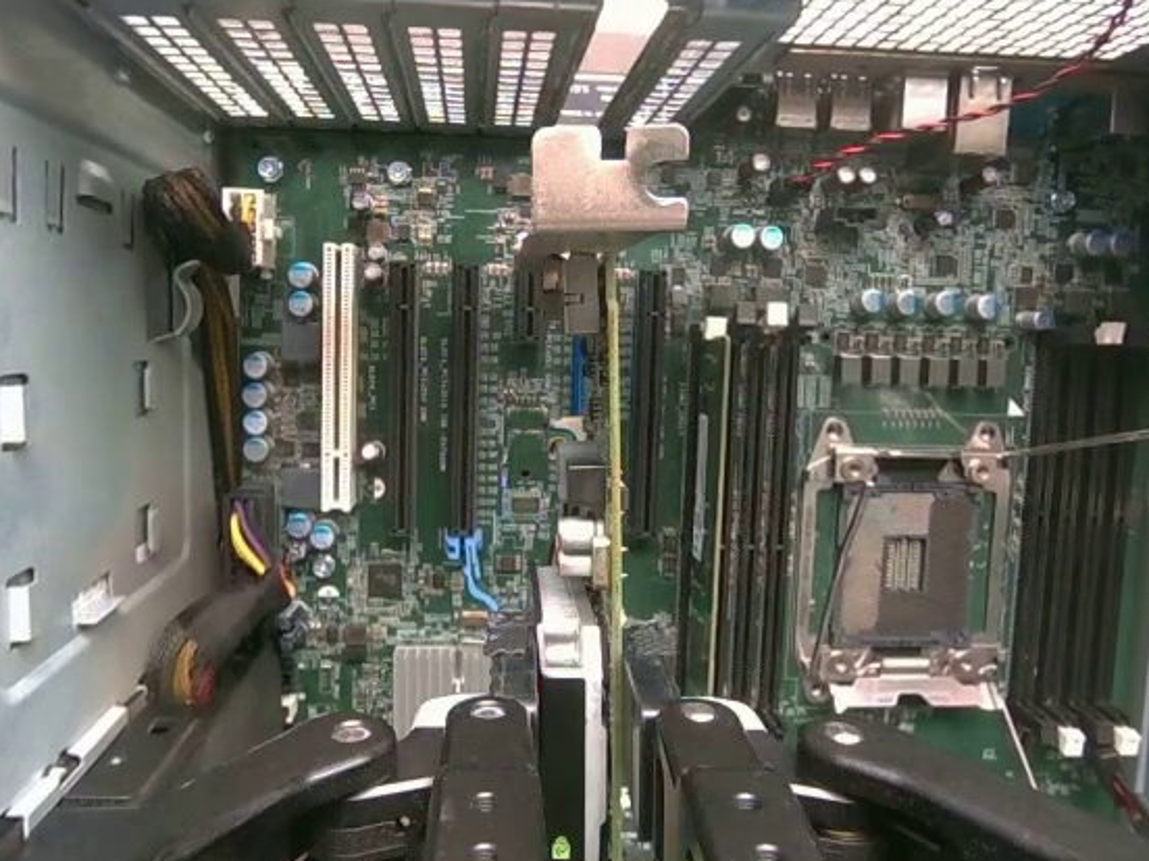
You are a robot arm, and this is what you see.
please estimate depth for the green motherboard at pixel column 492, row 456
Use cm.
~28 centimetres

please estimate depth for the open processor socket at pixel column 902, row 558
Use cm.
~29 centimetres

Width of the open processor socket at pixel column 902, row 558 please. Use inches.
~3 inches

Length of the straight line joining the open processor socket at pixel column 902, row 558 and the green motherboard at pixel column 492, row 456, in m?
~0.15 metres

